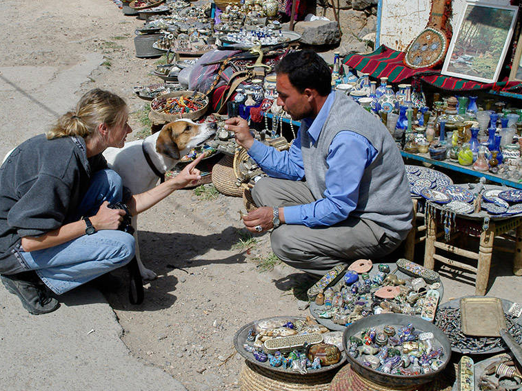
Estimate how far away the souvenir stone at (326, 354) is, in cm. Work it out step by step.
Endpoints: (306, 354), (341, 354)
True size ≈ 17.4 cm
Size in the image = 341 − 306 = 35 px
Focal length ≈ 570 px
Distance from the camera = focal length × true size ÷ size in the image = 570 × 17.4 ÷ 35 = 283.4 cm
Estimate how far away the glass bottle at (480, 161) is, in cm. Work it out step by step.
Endpoints: (481, 148), (480, 171)
True size ≈ 16.8 cm
Size in the image = √((481 − 480)² + (171 − 148)²) = 23 px
Distance from the camera = focal length × true size ÷ size in the image = 570 × 16.8 ÷ 23 = 416.3 cm
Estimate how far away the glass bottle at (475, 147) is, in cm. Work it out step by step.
Endpoints: (473, 127), (473, 162)
True size ≈ 26.9 cm
Size in the image = 162 − 127 = 35 px
Distance from the camera = focal length × true size ÷ size in the image = 570 × 26.9 ÷ 35 = 438.1 cm
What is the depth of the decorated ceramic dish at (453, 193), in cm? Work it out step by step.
Endpoints: (436, 189), (475, 195)
True size ≈ 25.7 cm
Size in the image = √((475 − 436)² + (195 − 189)²) = 39 px
Distance from the camera = focal length × true size ÷ size in the image = 570 × 25.7 ÷ 39 = 375.6 cm
